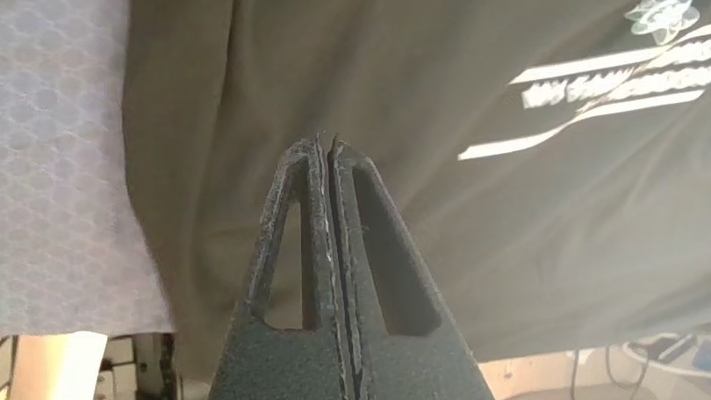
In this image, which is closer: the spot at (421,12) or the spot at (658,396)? spot at (421,12)
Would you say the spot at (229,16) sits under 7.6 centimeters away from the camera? no
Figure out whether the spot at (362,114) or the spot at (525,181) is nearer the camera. spot at (362,114)
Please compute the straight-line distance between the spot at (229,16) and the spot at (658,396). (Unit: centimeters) 151.9
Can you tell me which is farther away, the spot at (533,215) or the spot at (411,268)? spot at (533,215)
